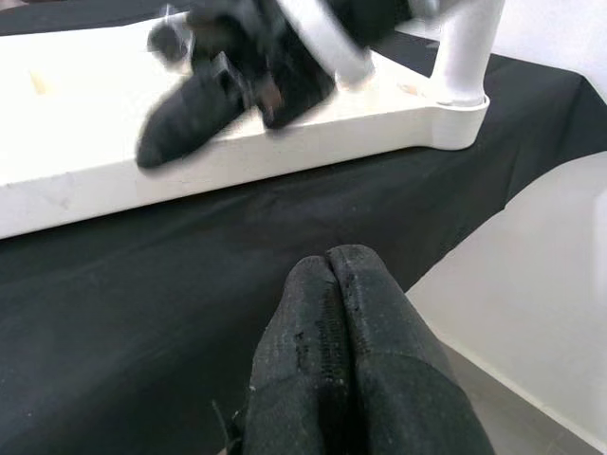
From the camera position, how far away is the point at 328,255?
0.297ft

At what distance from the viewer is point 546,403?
2.581ft

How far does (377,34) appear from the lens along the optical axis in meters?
0.151

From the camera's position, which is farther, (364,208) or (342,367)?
(364,208)

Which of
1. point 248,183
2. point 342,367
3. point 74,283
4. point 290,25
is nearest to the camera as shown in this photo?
point 342,367

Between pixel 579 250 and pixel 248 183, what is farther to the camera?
pixel 579 250

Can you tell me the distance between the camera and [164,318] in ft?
0.623

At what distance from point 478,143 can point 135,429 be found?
0.334 m

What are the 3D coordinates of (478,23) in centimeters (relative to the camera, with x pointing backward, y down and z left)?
(-28.8, -15.3, -13.1)

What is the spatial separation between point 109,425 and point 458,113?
0.310 m

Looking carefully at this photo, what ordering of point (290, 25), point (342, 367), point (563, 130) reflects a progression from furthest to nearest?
point (563, 130)
point (290, 25)
point (342, 367)

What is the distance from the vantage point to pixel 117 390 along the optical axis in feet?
0.548

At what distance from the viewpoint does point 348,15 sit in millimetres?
144

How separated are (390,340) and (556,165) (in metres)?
0.535

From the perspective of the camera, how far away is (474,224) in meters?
0.377

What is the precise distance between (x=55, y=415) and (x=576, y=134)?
585mm

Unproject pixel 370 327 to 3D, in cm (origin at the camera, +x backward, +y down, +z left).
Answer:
(-6.5, 1.7, -1.1)

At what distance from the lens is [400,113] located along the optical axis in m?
0.303

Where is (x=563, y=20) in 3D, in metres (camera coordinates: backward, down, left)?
(-0.486, -0.261, -0.329)

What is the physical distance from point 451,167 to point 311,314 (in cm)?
28.5

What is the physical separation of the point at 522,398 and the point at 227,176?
2.798 ft

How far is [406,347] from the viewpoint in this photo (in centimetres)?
6.1

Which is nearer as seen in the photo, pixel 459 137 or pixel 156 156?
pixel 156 156
